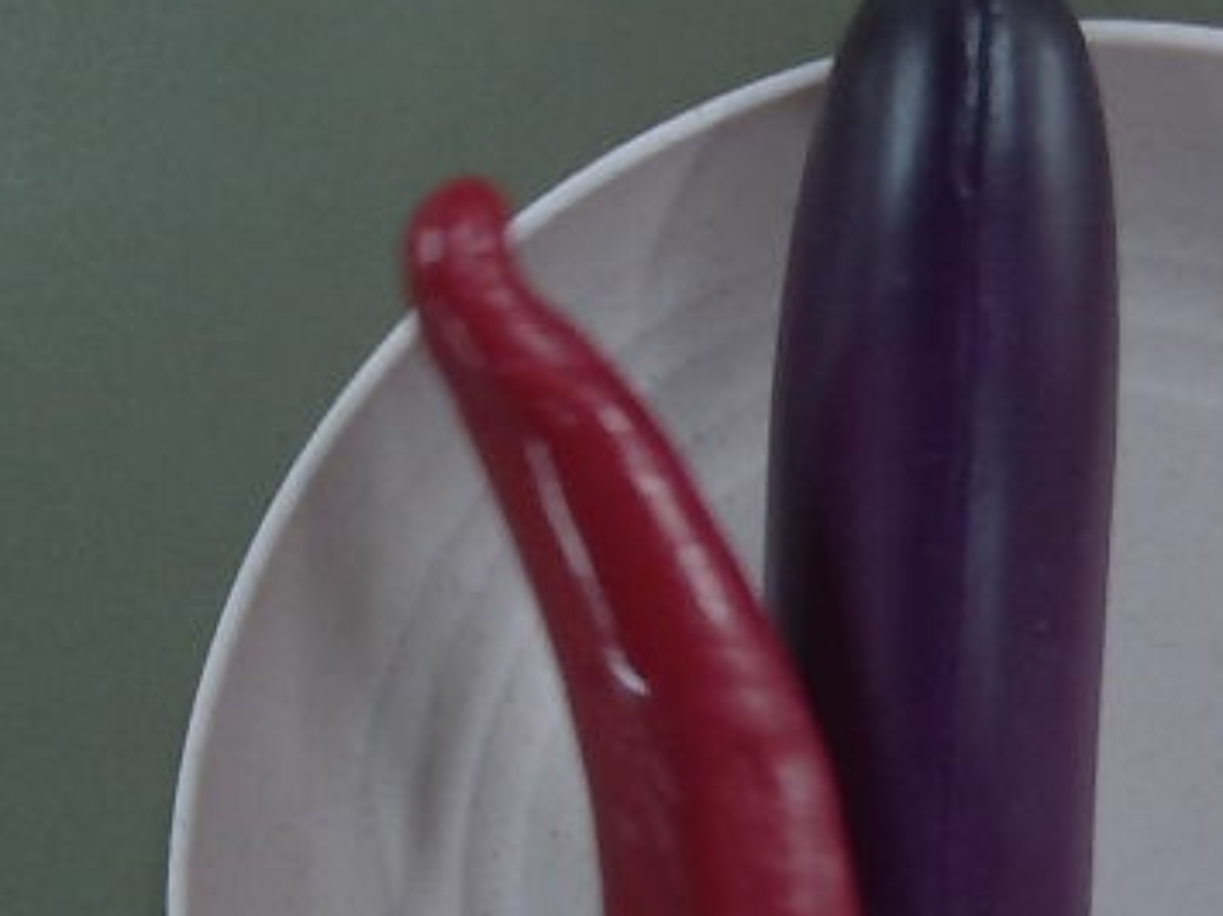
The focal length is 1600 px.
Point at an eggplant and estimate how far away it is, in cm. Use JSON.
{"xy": [949, 342], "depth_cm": 17.0}
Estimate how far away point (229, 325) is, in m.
0.233
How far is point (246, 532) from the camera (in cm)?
23.4
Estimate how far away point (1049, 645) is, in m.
0.174
